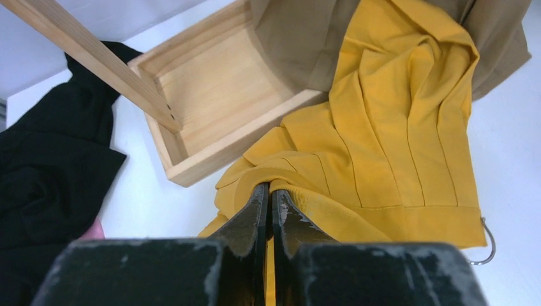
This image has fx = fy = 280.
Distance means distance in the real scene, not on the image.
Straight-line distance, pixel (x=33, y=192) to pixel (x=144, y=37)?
Around 0.345 metres.
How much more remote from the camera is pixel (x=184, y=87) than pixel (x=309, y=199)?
Around 0.319 metres.
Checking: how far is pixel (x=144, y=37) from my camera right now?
Around 0.552 metres.
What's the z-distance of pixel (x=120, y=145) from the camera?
Around 0.474 metres.
